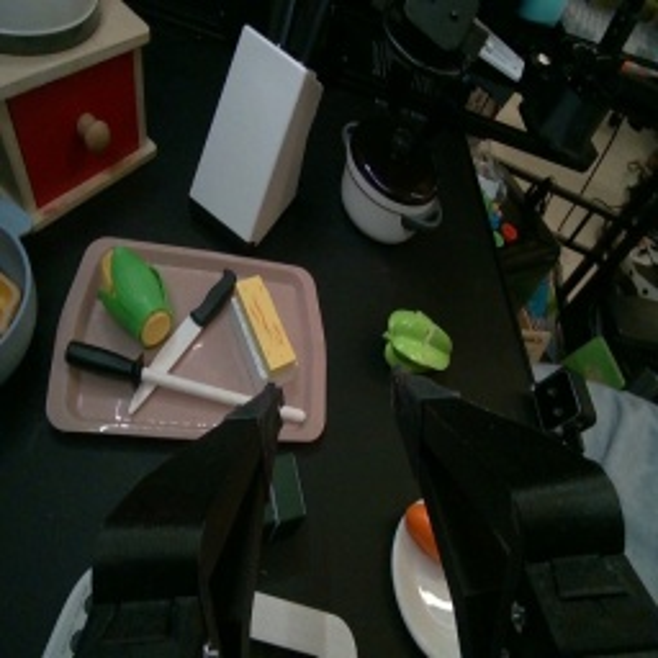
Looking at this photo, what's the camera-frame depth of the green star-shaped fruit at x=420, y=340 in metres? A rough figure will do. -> 0.42
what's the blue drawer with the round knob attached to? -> The drawer is red, in a wooden unit.
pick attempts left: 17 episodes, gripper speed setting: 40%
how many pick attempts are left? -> 17 episodes
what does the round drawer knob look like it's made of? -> It looks like it's made of wood.
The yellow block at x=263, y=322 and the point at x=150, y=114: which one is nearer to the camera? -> yellow block at x=263, y=322
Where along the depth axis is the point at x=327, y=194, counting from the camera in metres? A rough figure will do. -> 0.53
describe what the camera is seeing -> A gripper reaches over a black table holding a pink tray of toy food and knives, a white knife block, a small lidded pot and a green toy fruit.
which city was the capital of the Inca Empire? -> Cusco, in present-day Peru, was the capital of the Inca Empire.
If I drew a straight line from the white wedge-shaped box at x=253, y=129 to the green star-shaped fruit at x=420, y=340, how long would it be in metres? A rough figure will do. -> 0.23
